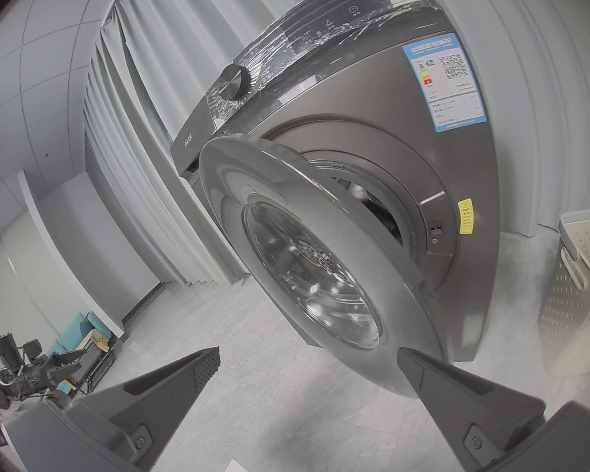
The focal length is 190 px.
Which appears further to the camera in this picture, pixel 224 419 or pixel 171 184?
pixel 171 184

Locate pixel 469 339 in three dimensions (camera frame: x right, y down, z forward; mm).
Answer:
(404, 231, 296)

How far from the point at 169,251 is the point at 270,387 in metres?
1.75

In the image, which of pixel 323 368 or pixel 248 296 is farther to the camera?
pixel 248 296

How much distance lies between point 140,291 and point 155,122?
296.9 cm

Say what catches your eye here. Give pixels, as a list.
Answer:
- door (304, 266)

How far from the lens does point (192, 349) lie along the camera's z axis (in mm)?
1090

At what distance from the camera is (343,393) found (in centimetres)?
47.1

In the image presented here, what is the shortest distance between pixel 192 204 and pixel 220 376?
1.16 metres

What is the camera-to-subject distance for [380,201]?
269 mm

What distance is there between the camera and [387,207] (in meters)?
0.27

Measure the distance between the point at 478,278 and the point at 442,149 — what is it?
0.22 meters

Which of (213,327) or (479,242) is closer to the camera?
(479,242)

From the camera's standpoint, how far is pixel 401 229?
274 mm

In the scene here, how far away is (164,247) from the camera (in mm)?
1776

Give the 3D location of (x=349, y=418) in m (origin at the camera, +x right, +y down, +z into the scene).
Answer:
(0.153, 0.529, 0.390)

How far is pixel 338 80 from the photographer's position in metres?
0.20

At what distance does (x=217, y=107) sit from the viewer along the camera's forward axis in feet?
0.98
